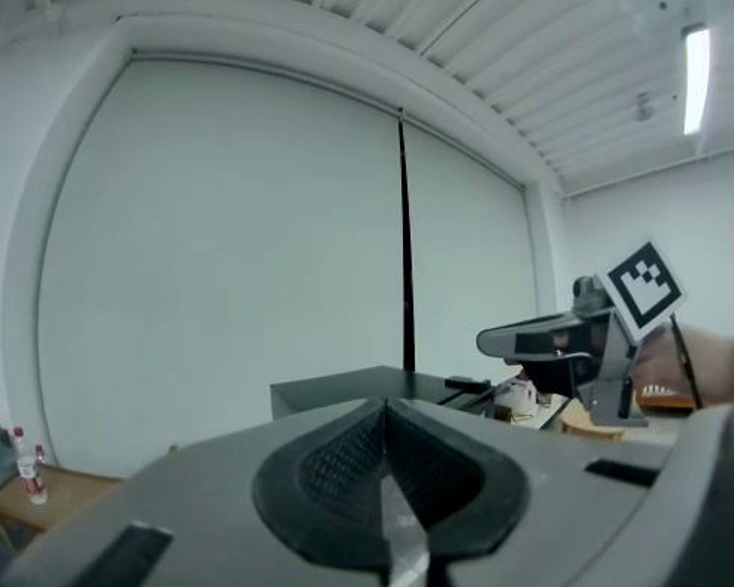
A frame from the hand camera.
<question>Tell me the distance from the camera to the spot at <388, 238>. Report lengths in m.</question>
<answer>Around 1.23m.</answer>
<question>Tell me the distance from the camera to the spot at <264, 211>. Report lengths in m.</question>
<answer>Around 0.93m.</answer>
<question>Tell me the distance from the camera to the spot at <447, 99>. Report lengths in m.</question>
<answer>Around 1.28m.</answer>
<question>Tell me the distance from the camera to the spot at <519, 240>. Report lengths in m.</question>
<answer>Around 1.99m.</answer>
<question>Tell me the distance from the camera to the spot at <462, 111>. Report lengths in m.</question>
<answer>Around 1.37m.</answer>
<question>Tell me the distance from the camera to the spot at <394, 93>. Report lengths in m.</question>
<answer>Around 1.19m.</answer>
